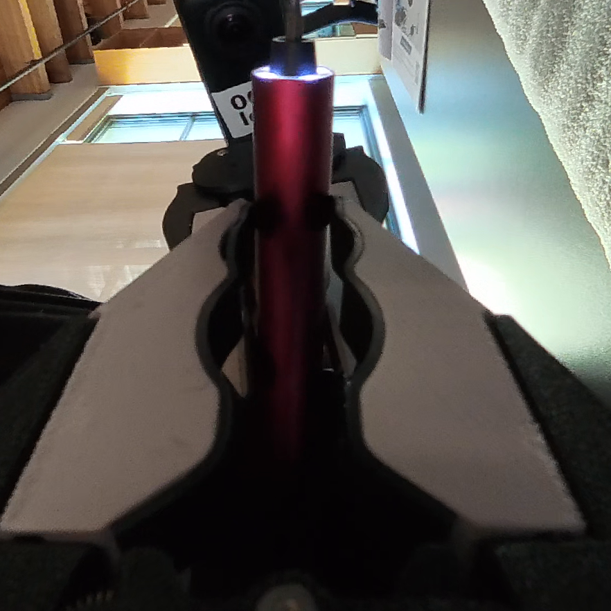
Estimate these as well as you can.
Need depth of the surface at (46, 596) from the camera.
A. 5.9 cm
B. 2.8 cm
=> A
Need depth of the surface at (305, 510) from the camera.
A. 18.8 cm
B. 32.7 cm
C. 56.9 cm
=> A
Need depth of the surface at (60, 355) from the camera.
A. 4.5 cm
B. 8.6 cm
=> B
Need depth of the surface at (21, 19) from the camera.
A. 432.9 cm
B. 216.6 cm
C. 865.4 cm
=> A
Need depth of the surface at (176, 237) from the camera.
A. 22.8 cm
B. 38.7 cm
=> A
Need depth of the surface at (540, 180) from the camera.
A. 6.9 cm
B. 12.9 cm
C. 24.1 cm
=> C
